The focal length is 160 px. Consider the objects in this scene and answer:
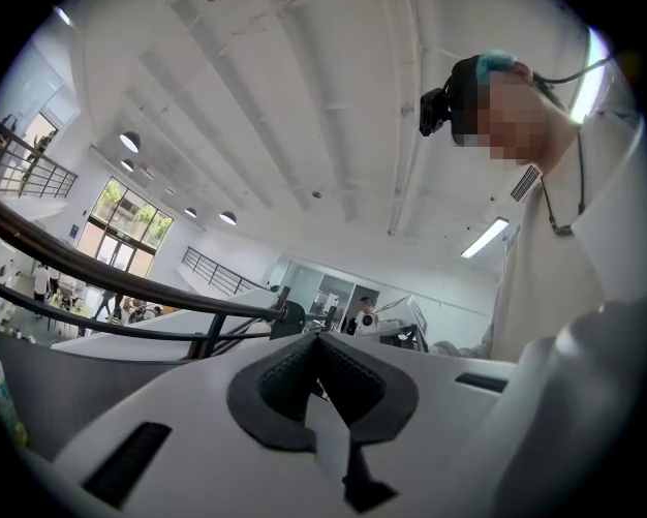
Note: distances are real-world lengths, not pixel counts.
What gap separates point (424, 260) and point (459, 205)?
61.63 inches

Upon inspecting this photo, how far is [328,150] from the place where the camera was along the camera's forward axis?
2331 millimetres

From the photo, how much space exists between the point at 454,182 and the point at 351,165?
1.815m

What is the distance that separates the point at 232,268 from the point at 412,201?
556.3 centimetres

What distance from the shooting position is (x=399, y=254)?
11.980ft

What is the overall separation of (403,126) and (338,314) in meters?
5.142

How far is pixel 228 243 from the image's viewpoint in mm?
5337

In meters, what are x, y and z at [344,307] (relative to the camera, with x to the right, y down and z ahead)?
(0.726, 1.662, 5.184)

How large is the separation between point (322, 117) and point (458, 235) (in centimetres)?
349.7

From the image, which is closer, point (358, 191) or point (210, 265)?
point (358, 191)

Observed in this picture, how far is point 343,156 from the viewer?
2.560 meters

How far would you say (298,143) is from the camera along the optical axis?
2.644 metres

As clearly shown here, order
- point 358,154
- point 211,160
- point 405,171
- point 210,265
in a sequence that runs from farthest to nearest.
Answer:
point 210,265 > point 211,160 > point 358,154 > point 405,171

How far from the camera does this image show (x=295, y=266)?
19.850ft

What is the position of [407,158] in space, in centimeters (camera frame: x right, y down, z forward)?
(125.0, -146.5, 189.7)

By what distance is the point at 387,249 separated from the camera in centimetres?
378.2

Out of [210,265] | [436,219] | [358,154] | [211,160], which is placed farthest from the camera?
[210,265]

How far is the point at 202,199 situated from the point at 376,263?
7.182m

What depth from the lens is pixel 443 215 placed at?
102.03 inches

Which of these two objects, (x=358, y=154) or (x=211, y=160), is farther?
(x=211, y=160)

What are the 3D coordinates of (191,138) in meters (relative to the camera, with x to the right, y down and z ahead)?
(-3.477, -3.208, 2.674)

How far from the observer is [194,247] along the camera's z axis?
220.52 inches

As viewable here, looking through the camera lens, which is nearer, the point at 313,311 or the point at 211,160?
the point at 211,160
